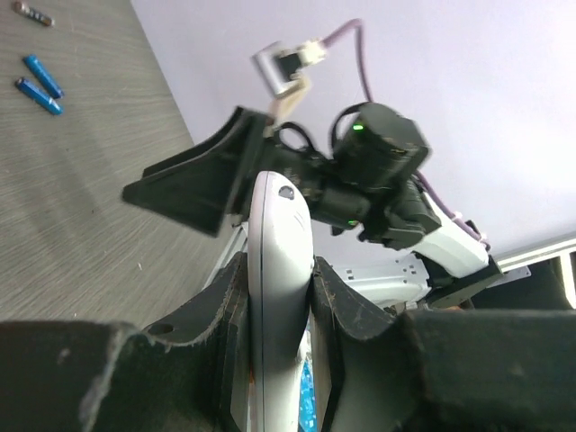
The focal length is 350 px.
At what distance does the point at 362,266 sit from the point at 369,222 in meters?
0.186

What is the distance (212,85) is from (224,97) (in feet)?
0.102

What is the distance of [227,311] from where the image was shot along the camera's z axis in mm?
87

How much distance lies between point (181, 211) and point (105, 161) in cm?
19.7

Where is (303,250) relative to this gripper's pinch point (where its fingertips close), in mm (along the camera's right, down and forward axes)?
(8, -9, -47)

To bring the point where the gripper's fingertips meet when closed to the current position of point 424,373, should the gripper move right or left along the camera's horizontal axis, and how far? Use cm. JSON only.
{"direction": "right", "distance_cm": 1.7}

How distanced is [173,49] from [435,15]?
49.8 centimetres

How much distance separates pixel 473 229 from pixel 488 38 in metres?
0.398

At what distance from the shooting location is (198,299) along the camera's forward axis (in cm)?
9.5

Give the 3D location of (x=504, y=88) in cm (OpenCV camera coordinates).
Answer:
(42.4, -25.4, 68.8)

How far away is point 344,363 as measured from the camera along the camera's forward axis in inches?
2.37

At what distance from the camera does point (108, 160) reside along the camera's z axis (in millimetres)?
408

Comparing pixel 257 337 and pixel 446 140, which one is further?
pixel 446 140

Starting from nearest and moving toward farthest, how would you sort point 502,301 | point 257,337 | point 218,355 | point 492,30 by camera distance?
point 218,355, point 257,337, point 492,30, point 502,301

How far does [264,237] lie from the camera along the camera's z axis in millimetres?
96

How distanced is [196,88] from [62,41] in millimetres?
314

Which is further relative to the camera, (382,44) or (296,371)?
(382,44)

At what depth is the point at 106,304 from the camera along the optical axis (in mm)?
330

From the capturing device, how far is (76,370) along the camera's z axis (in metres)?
0.030

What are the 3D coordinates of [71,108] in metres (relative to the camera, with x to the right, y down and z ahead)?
(-0.233, -0.118, 0.375)

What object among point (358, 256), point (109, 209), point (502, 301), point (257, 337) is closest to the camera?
point (257, 337)

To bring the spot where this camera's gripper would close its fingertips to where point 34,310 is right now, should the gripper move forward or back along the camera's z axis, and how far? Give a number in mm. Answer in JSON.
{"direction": "forward", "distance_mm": 110}

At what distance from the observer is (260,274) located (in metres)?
0.098

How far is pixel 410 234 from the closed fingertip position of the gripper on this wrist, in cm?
22.7

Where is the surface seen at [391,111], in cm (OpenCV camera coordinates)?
(8.5, -8.8, 29.2)

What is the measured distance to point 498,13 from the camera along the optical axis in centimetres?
64.4

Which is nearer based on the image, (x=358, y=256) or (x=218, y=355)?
(x=218, y=355)
